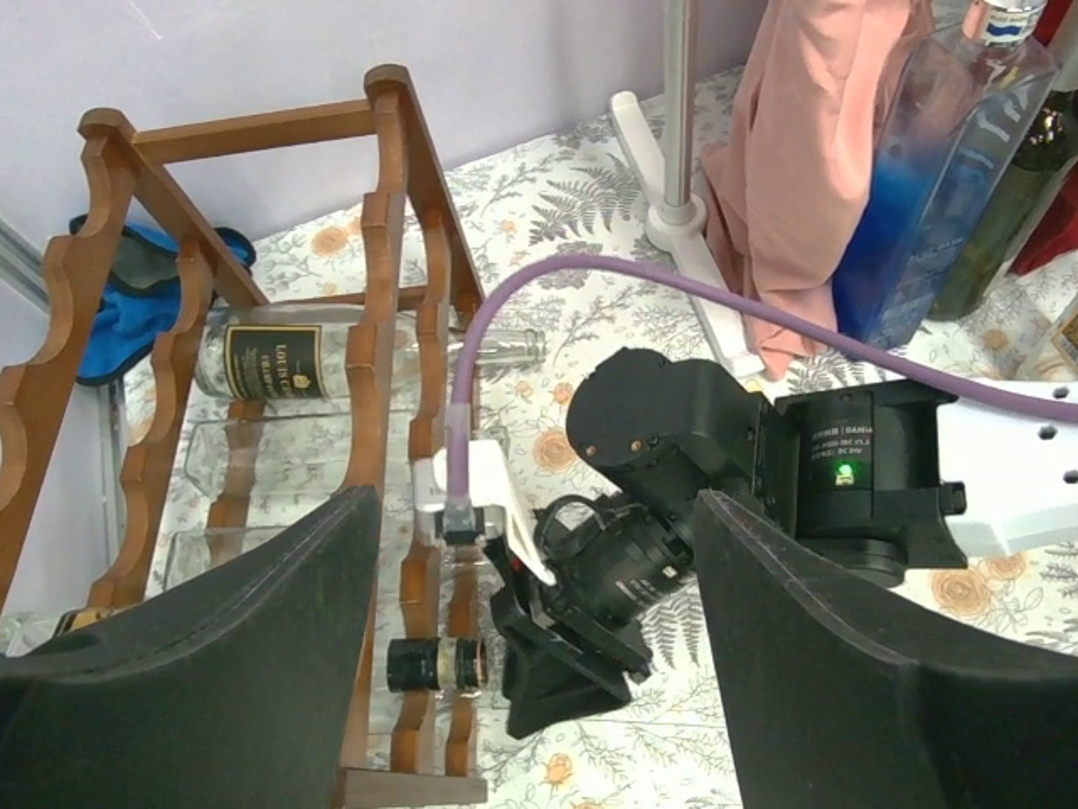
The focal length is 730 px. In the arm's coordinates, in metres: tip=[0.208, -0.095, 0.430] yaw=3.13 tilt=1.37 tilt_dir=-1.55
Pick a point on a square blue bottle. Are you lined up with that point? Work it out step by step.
Square blue bottle: at (979, 71)
Going straight down, the gripper lands at: (620, 718)
Offset right in the picture ≈ 0.218 m
Offset up in the picture ≈ 0.295 m
Picture right, in the arm's axes = (cos(yaw), sin(yaw)) = (cos(3.13), sin(3.13)) = (-1.000, 0.012)
Picture up, in the arm's axes = (-sin(yaw), cos(yaw)) = (-0.012, -1.000)
Move = offset right × picture right + offset up × picture up = 0.218 × (-1.000, 0.012) + 0.295 × (-0.012, -1.000) = (-0.222, -0.292) m
New position = tip + move = (0.208, -0.095) + (-0.222, -0.292) = (-0.014, -0.387) m
Distance to move = √((-0.222)² + (-0.292)²) = 0.367 m
Lined up (within 0.02 m)? 0.367 ≥ 0.02, so no
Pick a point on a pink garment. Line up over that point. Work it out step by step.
Pink garment: at (790, 169)
Going straight down, the gripper lands at: (620, 718)
Offset right in the picture ≈ 0.127 m
Offset up in the picture ≈ 0.296 m
Picture right, in the arm's axes = (cos(yaw), sin(yaw)) = (cos(3.13), sin(3.13)) = (-1.000, 0.012)
Picture up, in the arm's axes = (-sin(yaw), cos(yaw)) = (-0.012, -1.000)
Move = offset right × picture right + offset up × picture up = 0.127 × (-1.000, 0.012) + 0.296 × (-0.012, -1.000) = (-0.131, -0.294) m
New position = tip + move = (0.208, -0.095) + (-0.131, -0.294) = (0.077, -0.389) m
Distance to move = √((-0.131)² + (-0.294)²) = 0.322 m
Lined up already (within 0.02 m)? 0.322 ≥ 0.02, so no
